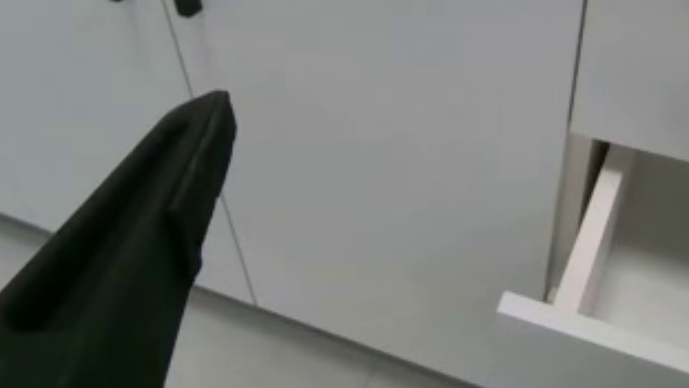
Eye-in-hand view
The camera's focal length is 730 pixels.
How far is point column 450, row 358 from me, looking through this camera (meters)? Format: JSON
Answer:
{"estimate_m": 0.86}
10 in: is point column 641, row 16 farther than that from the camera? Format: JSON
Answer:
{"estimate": true}
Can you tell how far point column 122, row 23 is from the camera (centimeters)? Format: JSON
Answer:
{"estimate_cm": 74}
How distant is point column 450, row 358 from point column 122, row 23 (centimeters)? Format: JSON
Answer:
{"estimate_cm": 51}
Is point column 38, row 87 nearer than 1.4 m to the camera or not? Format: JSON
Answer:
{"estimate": true}
